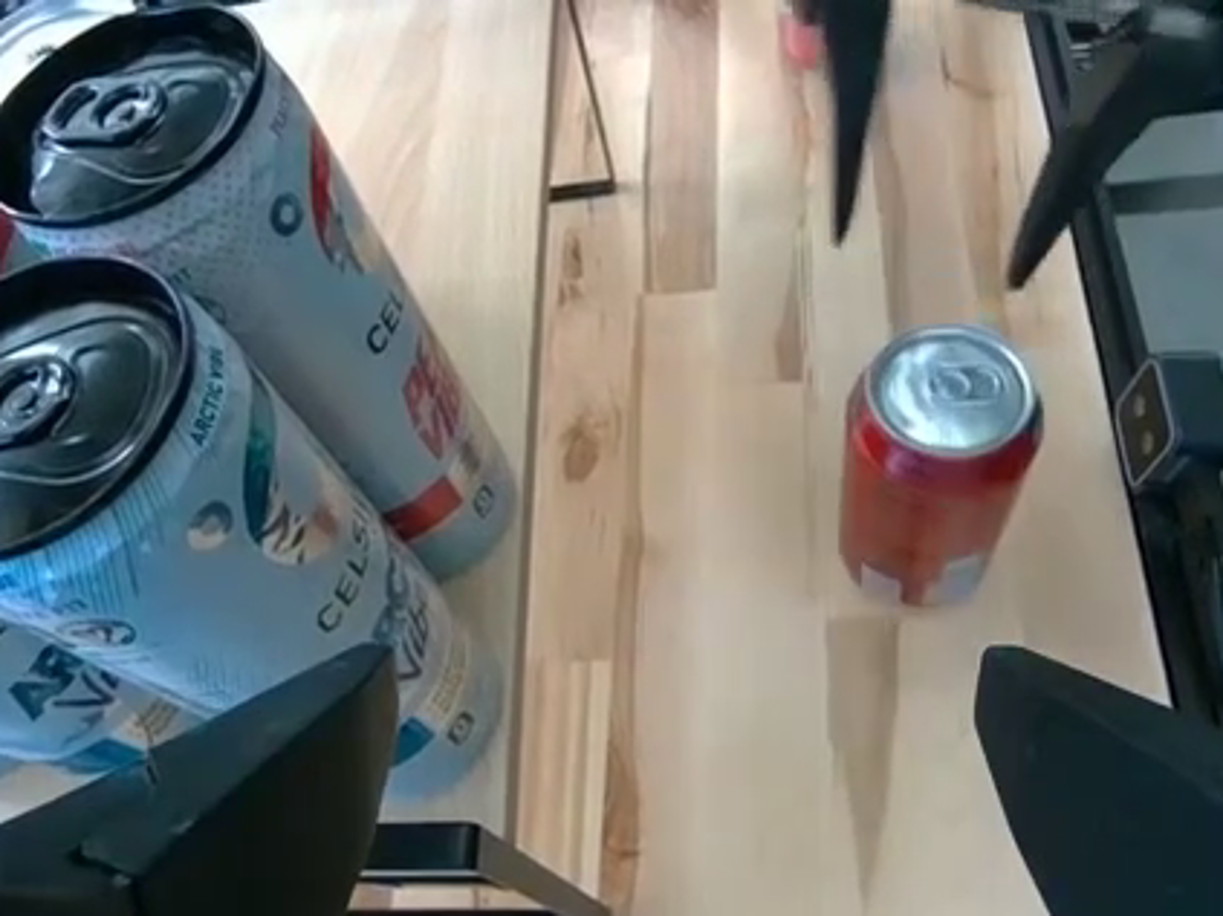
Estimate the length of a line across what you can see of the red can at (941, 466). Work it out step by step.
Actual span ≈ 6.1 cm
Opposite edges: (842, 459), (1027, 472)
Span in the image = √((1027 − 842)² + (472 − 459)²) = 185 px
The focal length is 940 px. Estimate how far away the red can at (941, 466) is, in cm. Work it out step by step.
Depth = focal length × actual span / span in the image = 940 × 6.1 / 185 = 31.0 cm
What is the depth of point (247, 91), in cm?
16.2
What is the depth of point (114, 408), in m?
0.13
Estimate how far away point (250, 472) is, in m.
0.14
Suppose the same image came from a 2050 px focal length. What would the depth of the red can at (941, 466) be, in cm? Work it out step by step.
Depth = focal length × actual span / span in the image = 2050 × 6.1 / 185 = 67.6 cm
